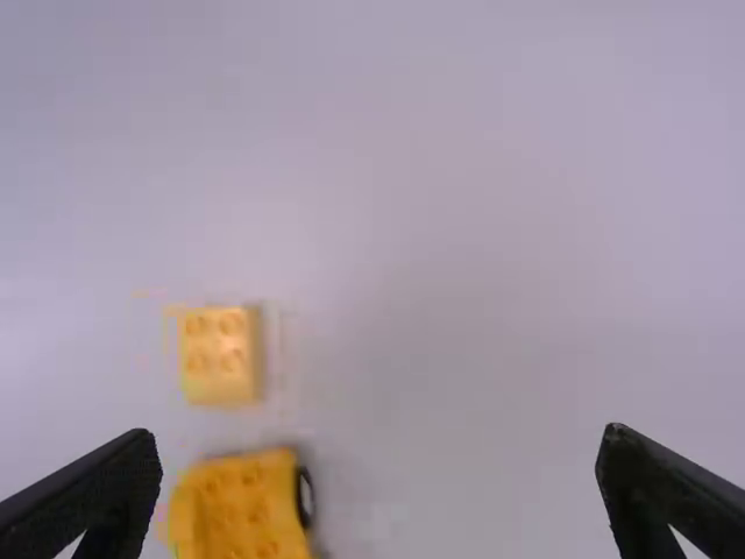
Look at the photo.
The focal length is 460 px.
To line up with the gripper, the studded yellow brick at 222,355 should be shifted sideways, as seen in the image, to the right.
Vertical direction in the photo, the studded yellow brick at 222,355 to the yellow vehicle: down.
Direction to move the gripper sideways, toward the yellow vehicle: left.
